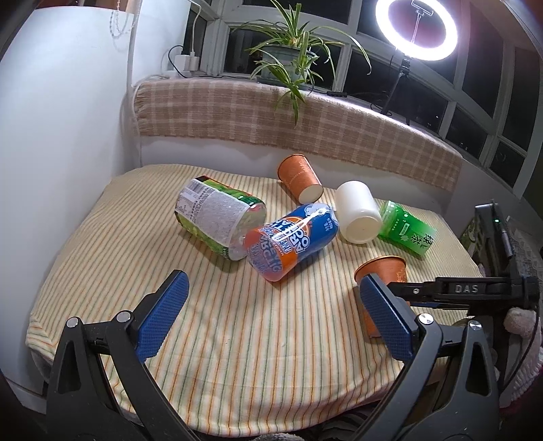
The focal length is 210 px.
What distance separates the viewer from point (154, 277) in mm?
214

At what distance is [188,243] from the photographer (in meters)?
0.268

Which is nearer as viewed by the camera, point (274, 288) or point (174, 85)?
point (274, 288)

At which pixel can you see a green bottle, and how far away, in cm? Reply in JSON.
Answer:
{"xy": [405, 229], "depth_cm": 31.2}

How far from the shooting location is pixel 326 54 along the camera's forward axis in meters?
0.877

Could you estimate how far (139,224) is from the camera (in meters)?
0.272

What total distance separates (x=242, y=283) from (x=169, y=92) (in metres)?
0.416

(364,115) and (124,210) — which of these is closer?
(124,210)

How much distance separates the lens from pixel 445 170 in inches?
17.87

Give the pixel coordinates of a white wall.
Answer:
[51, 153]

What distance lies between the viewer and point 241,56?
36.16 inches

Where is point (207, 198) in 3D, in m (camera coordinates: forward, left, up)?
(0.234, 0.075, 0.019)

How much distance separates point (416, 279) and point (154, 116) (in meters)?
0.626

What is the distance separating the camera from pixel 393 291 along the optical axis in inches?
6.86

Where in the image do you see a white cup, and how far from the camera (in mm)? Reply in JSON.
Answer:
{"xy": [358, 212], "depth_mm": 293}

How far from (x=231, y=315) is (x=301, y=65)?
0.421m

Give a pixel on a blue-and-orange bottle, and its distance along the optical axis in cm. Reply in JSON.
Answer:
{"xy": [292, 243], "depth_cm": 22.5}

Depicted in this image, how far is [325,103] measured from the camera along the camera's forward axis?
0.387 m

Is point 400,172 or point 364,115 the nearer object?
point 364,115

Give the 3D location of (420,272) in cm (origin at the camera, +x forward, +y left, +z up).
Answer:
(29.5, -26.5, -10.3)

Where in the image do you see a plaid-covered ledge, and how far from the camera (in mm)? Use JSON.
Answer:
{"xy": [305, 122], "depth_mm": 415}

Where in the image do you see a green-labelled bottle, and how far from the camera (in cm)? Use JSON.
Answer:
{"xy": [217, 217], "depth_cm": 22.2}

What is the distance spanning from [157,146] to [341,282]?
0.487m
